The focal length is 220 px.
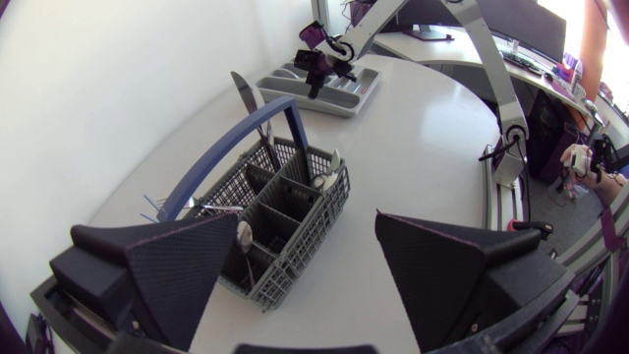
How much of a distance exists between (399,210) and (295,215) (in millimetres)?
183

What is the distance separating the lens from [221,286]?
0.305 metres

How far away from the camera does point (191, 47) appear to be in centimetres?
63.0

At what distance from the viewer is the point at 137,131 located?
55.1cm

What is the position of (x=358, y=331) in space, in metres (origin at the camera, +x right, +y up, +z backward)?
(0.073, -0.236, -0.235)

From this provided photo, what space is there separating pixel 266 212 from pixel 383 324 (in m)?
0.233

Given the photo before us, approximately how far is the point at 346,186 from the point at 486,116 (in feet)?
1.813

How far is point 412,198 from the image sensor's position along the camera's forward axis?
376 mm

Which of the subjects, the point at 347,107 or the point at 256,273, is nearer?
the point at 256,273

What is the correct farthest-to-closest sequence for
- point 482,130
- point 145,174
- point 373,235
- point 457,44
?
1. point 457,44
2. point 145,174
3. point 482,130
4. point 373,235

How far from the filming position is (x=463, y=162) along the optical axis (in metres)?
0.409

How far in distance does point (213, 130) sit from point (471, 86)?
234.2 cm

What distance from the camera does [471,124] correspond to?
0.495m

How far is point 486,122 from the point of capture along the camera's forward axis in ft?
1.615

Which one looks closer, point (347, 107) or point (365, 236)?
point (365, 236)

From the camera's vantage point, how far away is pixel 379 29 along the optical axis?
375mm

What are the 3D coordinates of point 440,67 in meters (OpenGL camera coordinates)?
(1.299, 0.890, -1.716)
